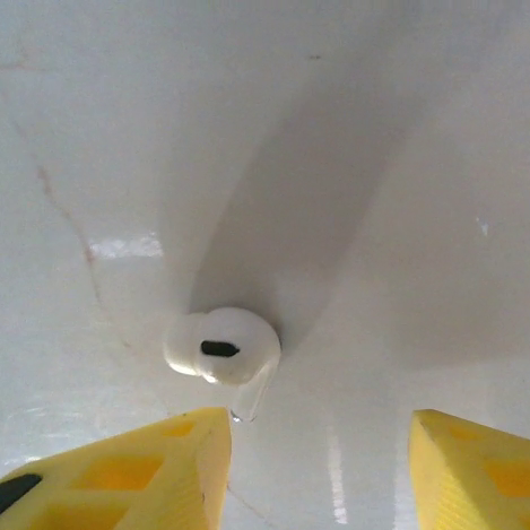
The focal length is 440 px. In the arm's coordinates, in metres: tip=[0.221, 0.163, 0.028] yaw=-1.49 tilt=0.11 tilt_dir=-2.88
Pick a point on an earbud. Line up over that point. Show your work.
Earbud: pixel (224, 349)
Going straight down, the gripper lands at: (319, 383)
Offset right in the picture ≈ -0.019 m
Offset up in the picture ≈ 0.019 m
Picture right, in the arm's axes = (cos(yaw), sin(yaw)) = (cos(-1.49), sin(-1.49)) = (0.081, -0.997)
Picture up, in the arm's axes = (-sin(yaw), cos(yaw)) = (0.997, 0.081)
Move = offset right × picture right + offset up × picture up = -0.019 × (0.081, -0.997) + 0.019 × (0.997, 0.081) = (0.017, 0.020) m
Target = tip + move = (0.221, 0.163) + (0.017, 0.020) = (0.238, 0.183) m
Distance to move = √(0.017² + 0.020²) = 0.026 m
Lined up before moving (within 0.02 m)? 0.026 ≥ 0.02, so no
